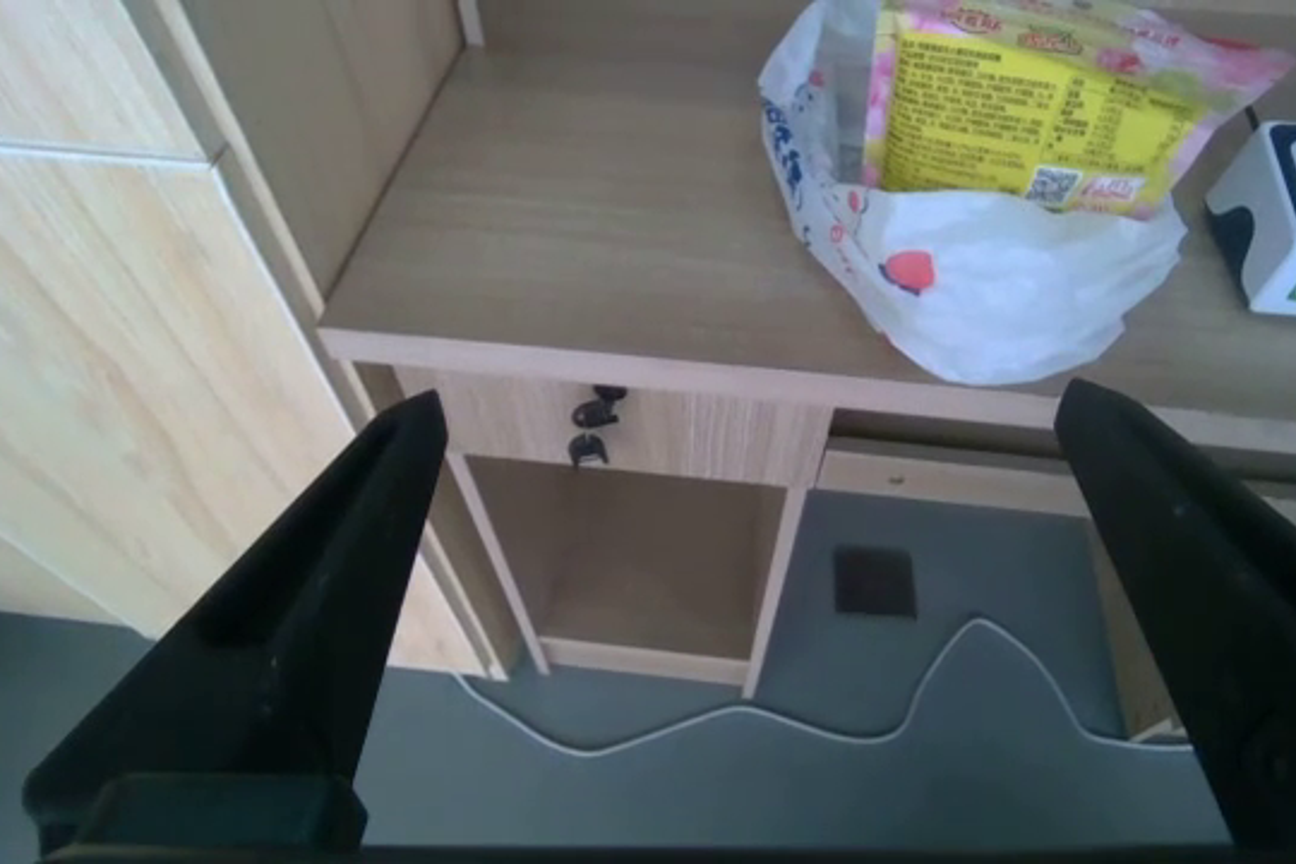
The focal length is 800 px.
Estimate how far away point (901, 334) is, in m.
0.423
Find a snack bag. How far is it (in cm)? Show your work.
Position in the image: (1045, 99)
Edge pixels: (869, 86), (1225, 118)
Size in pixels = √((1225 − 869)² + (118 − 86)²) = 357 px
True size ≈ 16.4 cm
Distance = focal length × true size ÷ size in pixels = 800 × 16.4 ÷ 357 = 36.8 cm
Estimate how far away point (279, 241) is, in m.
0.442
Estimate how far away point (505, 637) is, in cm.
96.7
